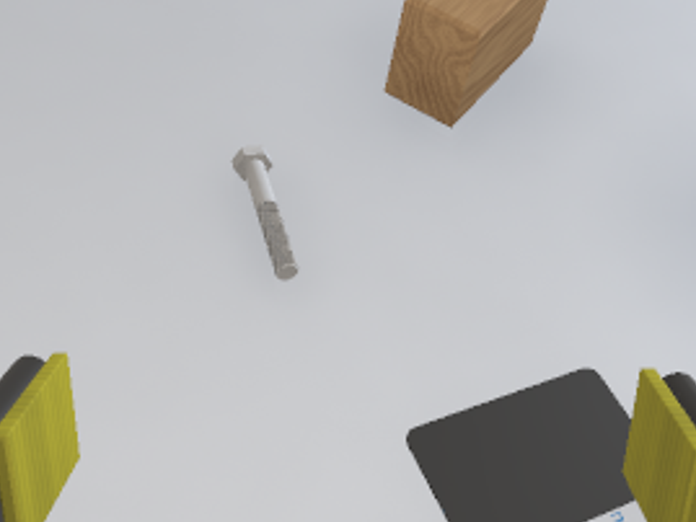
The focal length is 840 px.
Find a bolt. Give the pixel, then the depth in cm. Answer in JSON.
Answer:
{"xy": [265, 208], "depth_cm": 21.7}

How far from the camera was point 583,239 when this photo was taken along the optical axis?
237 millimetres

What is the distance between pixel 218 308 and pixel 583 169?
12.2 cm

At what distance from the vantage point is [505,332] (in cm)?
21.1

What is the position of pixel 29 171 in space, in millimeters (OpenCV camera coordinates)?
(-84, -23, 223)

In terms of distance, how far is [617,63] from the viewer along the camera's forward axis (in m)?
0.294

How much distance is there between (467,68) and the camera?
24.1 cm

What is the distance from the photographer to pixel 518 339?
21.0 cm

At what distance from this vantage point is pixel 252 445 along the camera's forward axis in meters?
0.181

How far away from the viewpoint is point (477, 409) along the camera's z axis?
19.5 centimetres

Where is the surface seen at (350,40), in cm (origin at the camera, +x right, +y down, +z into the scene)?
(0.1, -7.3, 28.0)

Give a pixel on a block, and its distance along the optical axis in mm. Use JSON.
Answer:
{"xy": [469, 24], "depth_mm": 233}

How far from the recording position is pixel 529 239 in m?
0.233
